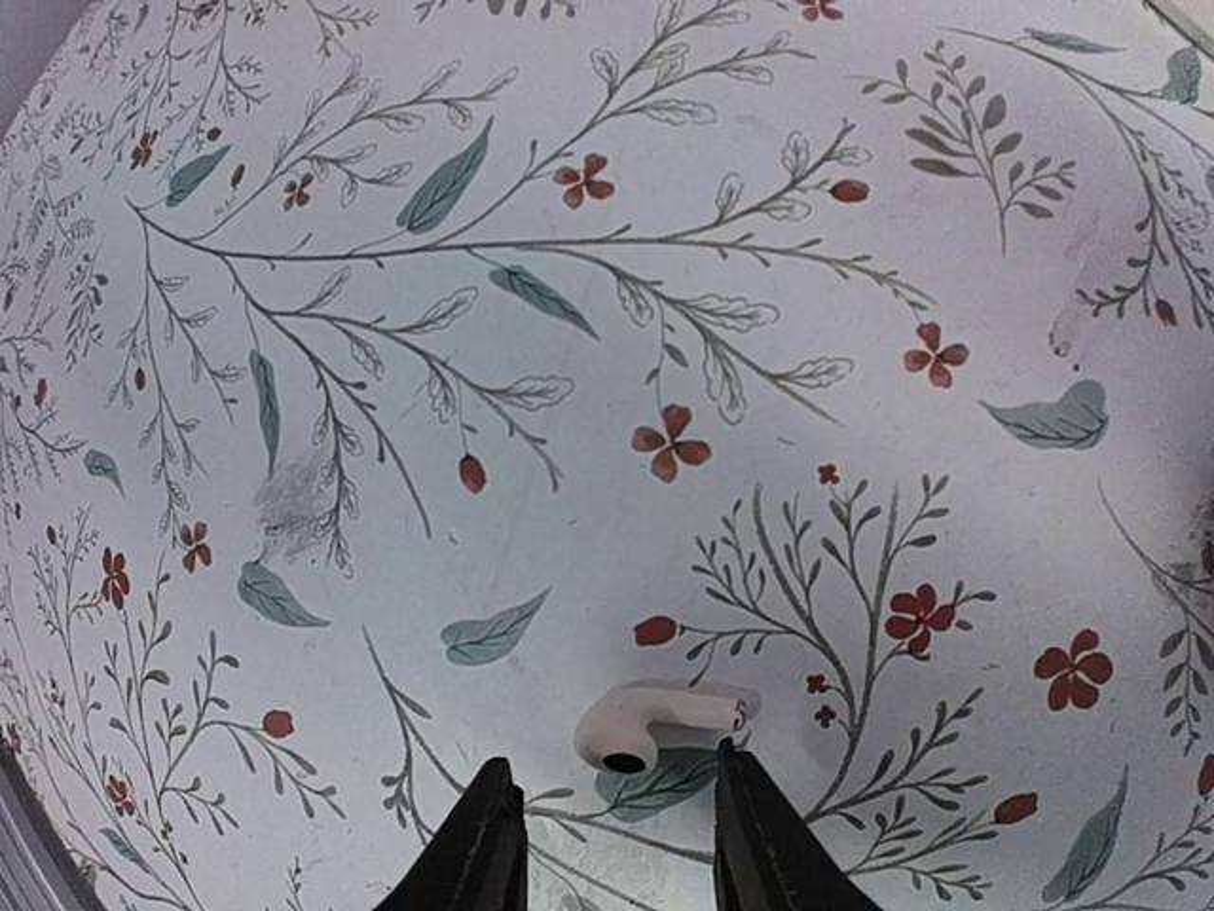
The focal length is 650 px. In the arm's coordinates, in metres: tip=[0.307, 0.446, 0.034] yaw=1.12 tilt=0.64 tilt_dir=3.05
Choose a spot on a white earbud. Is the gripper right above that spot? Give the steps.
White earbud: pixel (613, 739)
Going straight down, the gripper lands at: (635, 760)
Error right in the picture ~ -0.004 m
Error up in the picture ~ 0.004 m
Picture right, in the arm's axes = (cos(yaw), sin(yaw)) = (cos(1.12), sin(1.12)) = (0.436, 0.900)
Picture up, in the arm's axes = (-sin(yaw), cos(yaw)) = (-0.900, 0.436)
Move = error right * picture right + error up * picture up = -0.004 * (0.436, 0.900) + 0.004 * (-0.900, 0.436) = (-0.005, -0.002) m
New position = tip + move = (0.307, 0.446) + (-0.005, -0.002) = (0.302, 0.444) m
Length of the move = sqrt((-0.005)**2 + (-0.002)**2) = 0.005 m
Lined up (within 0.02 m)? 0.005 < 0.02, so yes
